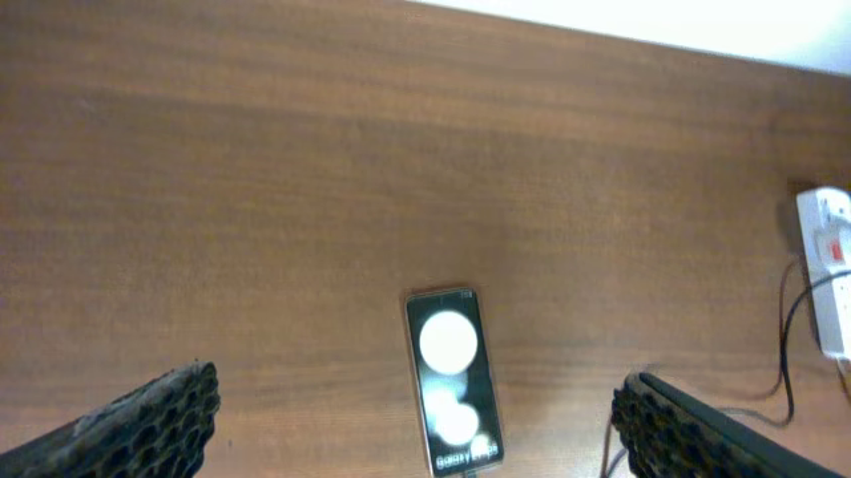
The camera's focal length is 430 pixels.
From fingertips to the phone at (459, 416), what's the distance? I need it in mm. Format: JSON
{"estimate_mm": 331}
